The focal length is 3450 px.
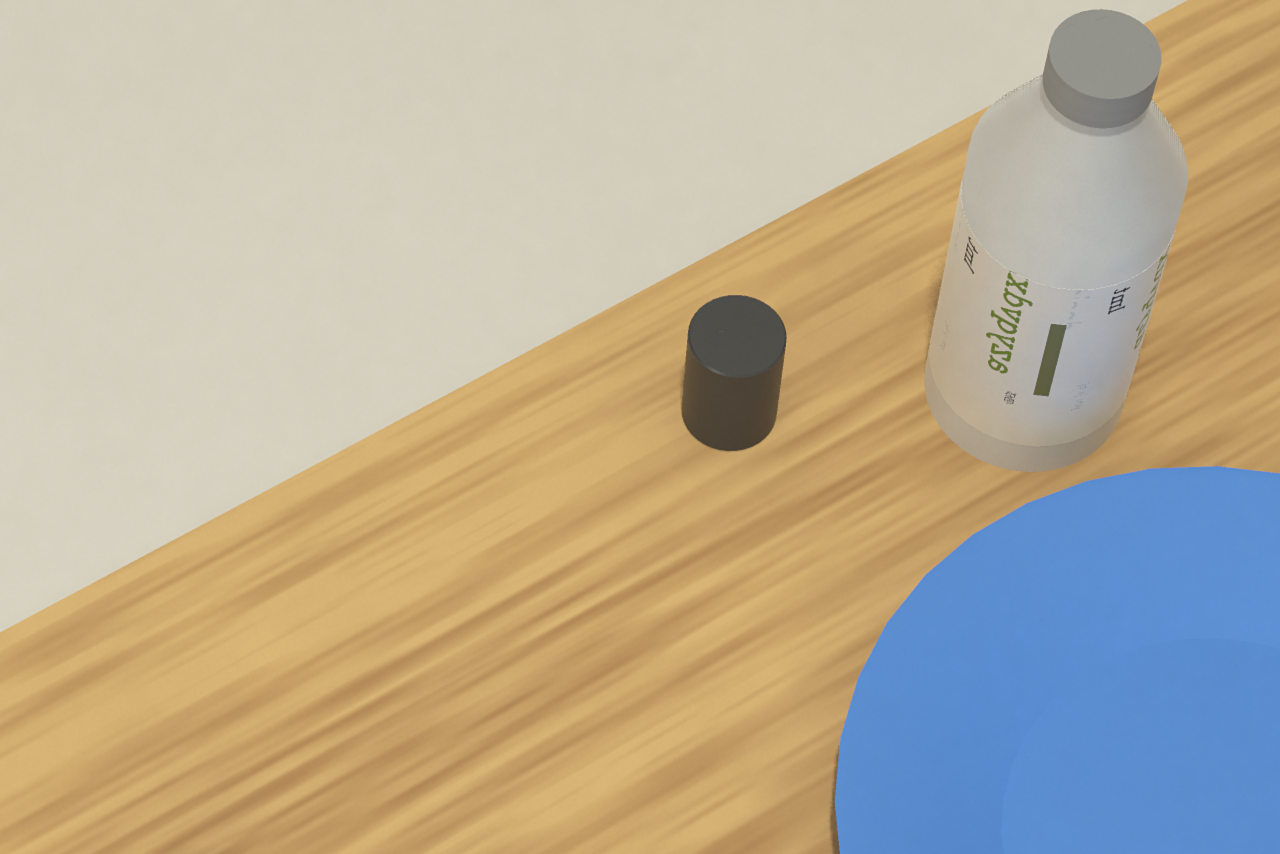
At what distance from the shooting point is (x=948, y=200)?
3.587ft

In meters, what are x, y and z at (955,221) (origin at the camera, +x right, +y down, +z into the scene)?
(0.090, -0.059, 0.985)

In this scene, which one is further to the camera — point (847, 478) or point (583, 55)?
point (583, 55)

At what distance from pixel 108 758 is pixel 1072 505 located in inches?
11.36

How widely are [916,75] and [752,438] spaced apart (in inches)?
6.06

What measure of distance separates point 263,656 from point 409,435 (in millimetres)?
86

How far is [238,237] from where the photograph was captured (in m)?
1.077

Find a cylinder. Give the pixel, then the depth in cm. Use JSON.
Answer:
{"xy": [733, 372], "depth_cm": 100.6}

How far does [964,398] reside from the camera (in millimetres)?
1024

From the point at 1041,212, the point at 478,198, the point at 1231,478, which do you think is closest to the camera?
the point at 1041,212

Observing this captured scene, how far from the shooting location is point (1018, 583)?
3.294ft

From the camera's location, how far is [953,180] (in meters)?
1.098

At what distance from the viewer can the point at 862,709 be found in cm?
97.4

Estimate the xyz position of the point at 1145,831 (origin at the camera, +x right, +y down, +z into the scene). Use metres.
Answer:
(0.143, 0.114, 0.976)

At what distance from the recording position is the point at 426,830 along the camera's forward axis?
3.191 feet

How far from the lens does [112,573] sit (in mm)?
1012

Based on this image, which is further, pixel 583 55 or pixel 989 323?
pixel 583 55

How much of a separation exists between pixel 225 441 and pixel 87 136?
0.404ft
